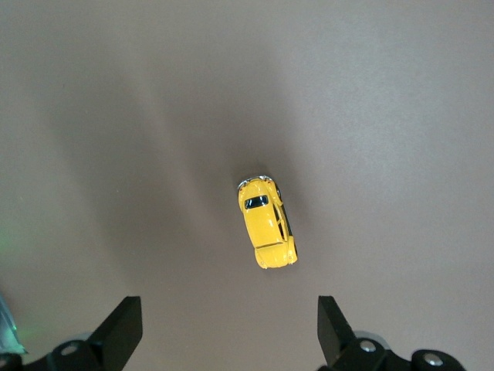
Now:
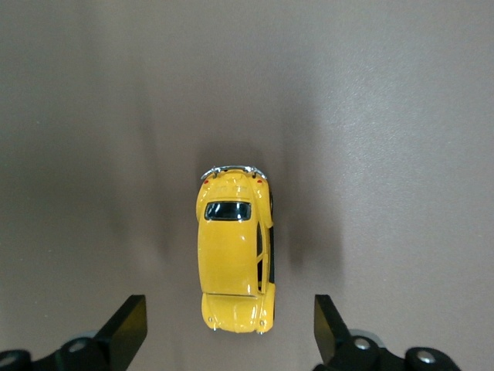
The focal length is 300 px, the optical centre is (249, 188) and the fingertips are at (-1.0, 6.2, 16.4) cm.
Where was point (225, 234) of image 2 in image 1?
[257, 214]
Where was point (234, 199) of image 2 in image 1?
[258, 195]
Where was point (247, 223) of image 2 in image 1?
[268, 206]
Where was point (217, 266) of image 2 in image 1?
[258, 232]
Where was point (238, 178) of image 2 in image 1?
[257, 183]
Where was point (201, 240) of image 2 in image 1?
[246, 221]
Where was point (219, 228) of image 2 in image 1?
[254, 212]
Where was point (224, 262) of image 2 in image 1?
[261, 229]
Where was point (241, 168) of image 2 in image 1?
[258, 177]
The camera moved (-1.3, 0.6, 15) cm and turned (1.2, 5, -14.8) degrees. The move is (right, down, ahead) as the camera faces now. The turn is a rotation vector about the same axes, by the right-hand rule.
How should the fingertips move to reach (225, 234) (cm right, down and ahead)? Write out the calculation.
Same point in image 1: (257, 214)
Lens distortion: small
Without the rotation = (257, 214) rotated by (-1.2, -5, 14.8) degrees = (223, 218)
Shift in y = 218 − 234 = -16 px
Pixels from centre = 218 − 188 = 30 px
Depth = (focal length × move down − pixels from centre × move ahead) ÷ shift = (300 × 0.6 − 30 × 15) ÷ (-16) = (180 − 450) ÷ (-16) = -270 ÷ (-16) = 16.9 cm
Right of the camera = (x − centre x) × depth ÷ focal length = (225 − 249) × 16.9 ÷ 300 = -1.4 cm
Down from the camera = (y − centre y) × depth ÷ focal length = (234 − 188) × 16.9 ÷ 300 = 2.6 cm
Offset = (right, down, depth) − fingertips = (-1.4, 2.6, 16.9) − (-1.0, 6.2, 16.4) = (-0.4, -3.6, 0.5) cm
Between the fingers? no
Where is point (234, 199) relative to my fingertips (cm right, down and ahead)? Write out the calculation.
Same point in image 1: (258, 195)
Lens distortion: small
Without the rotation = (258, 195) rotated by (-1.2, -5, 14.8) degrees = (229, 200)
Shift in x = 229 − 234 = -5 px, too small to triangulate
Depth by eye ≈ 16.9 cm
Right of the camera = (x − centre x) × depth ÷ focal length = (234 − 249) × 16.9 ÷ 300 = -0.8 cm
Down from the camera = (y − centre y) × depth ÷ focal length = (199 − 188) × 16.9 ÷ 300 = 0.6 cm
Offset = (right, down, depth) − fingertips = (-0.8, 0.6, 16.9) − (-1.0, 6.2, 16.4) = (0.2, -5.6, 0.5) cm
Between the fingers? no
